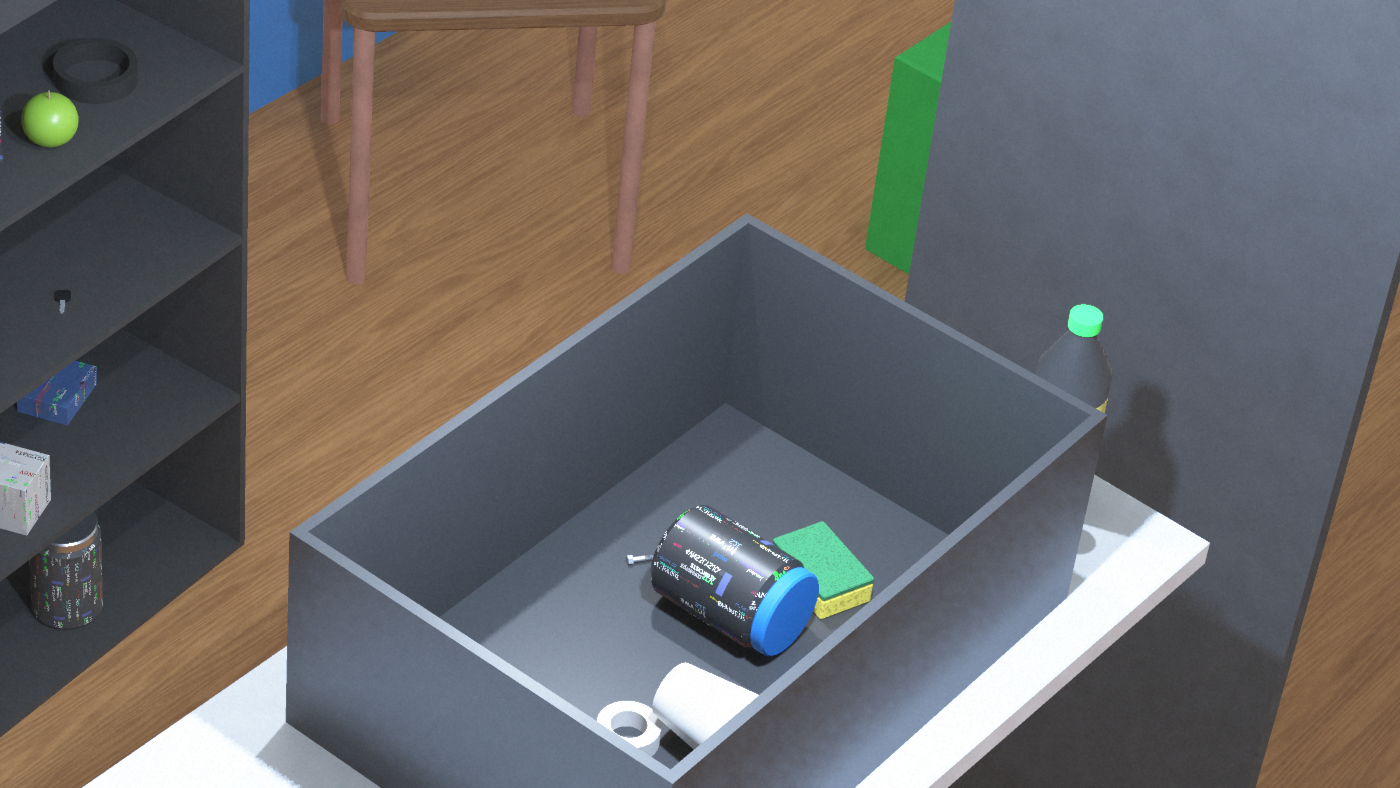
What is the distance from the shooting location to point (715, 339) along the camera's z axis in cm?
322.6

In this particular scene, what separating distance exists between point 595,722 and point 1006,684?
522mm

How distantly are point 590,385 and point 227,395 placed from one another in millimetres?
1309

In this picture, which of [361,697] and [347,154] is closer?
[361,697]

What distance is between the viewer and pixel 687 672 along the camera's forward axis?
2931mm

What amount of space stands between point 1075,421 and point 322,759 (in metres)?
0.71

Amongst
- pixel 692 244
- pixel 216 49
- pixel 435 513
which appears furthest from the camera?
pixel 692 244

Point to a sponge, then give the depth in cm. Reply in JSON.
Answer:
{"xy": [829, 568], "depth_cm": 310.2}

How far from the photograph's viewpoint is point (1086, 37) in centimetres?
334.7

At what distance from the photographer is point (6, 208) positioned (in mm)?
3728

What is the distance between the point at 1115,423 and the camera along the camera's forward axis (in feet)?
11.69

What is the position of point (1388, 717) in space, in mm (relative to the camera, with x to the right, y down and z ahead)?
(876, 412, 4413)

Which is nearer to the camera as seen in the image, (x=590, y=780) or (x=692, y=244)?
(x=590, y=780)

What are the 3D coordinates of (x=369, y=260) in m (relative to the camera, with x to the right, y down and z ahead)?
(-0.470, -0.190, 4.929)

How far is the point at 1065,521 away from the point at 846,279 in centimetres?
29.5

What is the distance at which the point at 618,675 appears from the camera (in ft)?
9.90

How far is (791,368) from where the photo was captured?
10.577 ft

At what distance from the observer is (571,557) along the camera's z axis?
123.01 inches
